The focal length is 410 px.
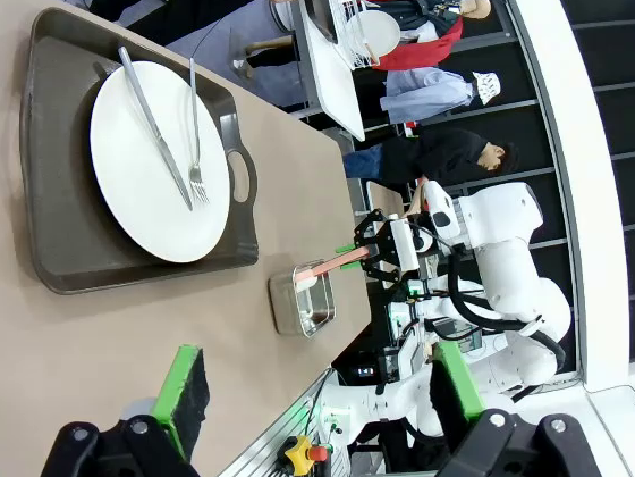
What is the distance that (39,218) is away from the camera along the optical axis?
0.32 metres

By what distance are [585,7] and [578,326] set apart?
3.11m

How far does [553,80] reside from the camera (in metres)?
3.16

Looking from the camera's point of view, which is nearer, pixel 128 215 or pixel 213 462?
pixel 128 215

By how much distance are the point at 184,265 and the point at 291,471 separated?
0.67 meters

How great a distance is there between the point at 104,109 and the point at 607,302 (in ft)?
13.11

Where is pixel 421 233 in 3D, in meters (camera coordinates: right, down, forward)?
(0.155, -0.008, 0.604)

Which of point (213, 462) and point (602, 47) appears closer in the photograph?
point (213, 462)

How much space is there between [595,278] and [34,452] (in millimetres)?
3971

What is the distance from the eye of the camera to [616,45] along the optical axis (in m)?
2.90

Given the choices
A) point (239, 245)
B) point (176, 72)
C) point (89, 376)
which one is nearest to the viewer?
point (89, 376)

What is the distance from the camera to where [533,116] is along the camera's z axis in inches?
136.54

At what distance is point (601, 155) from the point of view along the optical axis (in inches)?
120.19

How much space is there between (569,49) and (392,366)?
3.29 metres

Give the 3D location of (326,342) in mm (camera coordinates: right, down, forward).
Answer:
(19, 233, 906)

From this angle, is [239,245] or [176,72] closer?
[176,72]

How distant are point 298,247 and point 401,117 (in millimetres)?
2246

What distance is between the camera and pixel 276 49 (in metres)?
2.70

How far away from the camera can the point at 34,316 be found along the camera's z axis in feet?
0.97

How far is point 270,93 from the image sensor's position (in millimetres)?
2998

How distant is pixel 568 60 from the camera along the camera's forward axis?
308.9cm

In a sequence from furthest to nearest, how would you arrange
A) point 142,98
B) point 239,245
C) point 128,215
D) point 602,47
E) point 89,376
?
point 602,47, point 239,245, point 142,98, point 128,215, point 89,376

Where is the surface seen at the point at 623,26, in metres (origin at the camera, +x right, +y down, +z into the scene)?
(3.001, -2.072, 2.843)
